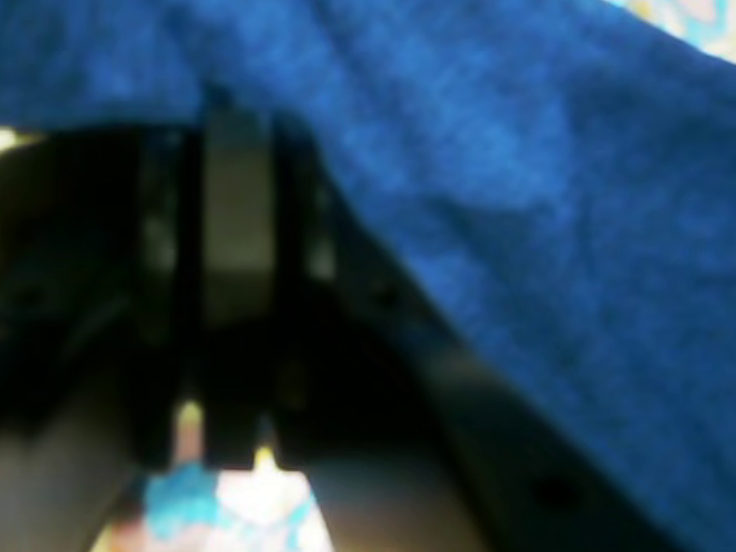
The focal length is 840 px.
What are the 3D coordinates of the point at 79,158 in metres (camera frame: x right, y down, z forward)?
(-0.035, -0.014, 0.098)

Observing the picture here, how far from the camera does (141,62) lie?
3.91 inches

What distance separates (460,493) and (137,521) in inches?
2.78

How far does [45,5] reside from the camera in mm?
92

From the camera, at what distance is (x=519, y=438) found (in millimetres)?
72

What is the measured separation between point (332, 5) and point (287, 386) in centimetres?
5.2

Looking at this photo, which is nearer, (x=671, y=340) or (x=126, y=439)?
(x=126, y=439)

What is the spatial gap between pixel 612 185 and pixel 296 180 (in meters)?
0.089

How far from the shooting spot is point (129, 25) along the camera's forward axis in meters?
0.098

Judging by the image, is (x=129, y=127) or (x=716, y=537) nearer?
(x=129, y=127)

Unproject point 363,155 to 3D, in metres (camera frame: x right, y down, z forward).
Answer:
(-0.001, -0.017, 0.121)

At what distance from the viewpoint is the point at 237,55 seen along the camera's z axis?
107 mm

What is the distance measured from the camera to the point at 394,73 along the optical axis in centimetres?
12.0

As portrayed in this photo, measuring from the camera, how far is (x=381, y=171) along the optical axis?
0.123m

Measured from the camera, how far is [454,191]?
130mm

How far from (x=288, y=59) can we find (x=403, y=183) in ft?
0.085

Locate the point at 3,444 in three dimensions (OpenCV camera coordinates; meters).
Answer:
(-0.031, 0.014, 0.067)

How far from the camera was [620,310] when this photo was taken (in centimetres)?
16.8

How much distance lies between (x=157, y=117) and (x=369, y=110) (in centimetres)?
3.2

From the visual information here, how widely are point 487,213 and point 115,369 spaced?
69 mm
